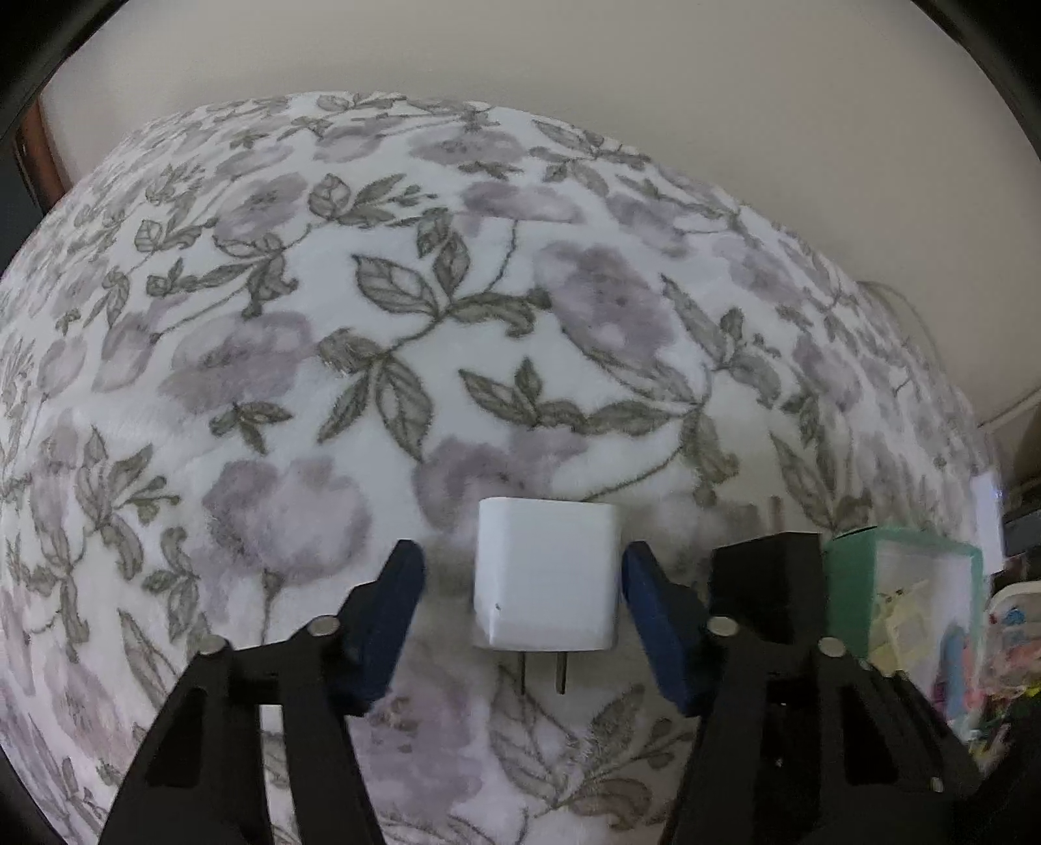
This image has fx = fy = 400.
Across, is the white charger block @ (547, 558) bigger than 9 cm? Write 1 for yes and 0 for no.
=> 0
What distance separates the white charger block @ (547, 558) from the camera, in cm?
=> 10.0 cm
